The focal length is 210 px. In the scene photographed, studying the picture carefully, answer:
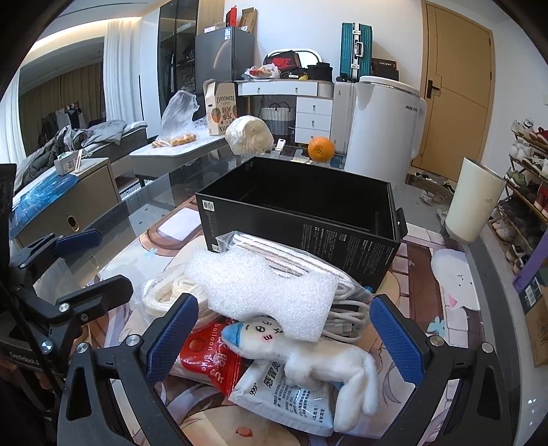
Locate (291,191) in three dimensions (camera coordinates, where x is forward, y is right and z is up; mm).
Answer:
(268, 10, 60)

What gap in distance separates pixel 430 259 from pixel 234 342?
25.2 cm

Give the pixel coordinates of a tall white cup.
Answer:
(474, 199)

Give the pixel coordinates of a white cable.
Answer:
[349, 319]

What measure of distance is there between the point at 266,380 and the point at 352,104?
1952mm

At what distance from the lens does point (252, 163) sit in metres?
0.257

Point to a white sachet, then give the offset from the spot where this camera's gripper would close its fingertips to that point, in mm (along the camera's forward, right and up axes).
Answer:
(287, 401), offset (-30, 1, -62)

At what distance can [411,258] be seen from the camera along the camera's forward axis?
22.7cm

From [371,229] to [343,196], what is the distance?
0.053m

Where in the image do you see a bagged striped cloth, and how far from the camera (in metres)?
[274,254], 0.142 metres

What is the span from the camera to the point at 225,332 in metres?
0.115

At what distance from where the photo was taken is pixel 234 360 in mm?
118

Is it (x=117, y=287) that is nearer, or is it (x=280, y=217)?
(x=117, y=287)

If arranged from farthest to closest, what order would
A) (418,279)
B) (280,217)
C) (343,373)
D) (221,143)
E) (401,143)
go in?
(221,143)
(401,143)
(418,279)
(280,217)
(343,373)

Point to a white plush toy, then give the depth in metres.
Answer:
(325, 364), 0.094 metres

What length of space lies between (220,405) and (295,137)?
6.986ft

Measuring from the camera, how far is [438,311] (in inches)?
6.50

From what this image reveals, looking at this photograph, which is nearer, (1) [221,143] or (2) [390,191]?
(2) [390,191]

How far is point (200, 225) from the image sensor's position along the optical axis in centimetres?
26.3

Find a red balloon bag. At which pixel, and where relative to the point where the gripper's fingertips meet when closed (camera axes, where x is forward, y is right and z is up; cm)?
(209, 357), offset (-1.6, -4.9, -4.0)

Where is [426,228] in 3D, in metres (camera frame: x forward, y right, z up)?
(0.284, 0.230, 0.015)

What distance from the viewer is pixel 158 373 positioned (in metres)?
0.056

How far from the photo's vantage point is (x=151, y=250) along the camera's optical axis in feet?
0.723
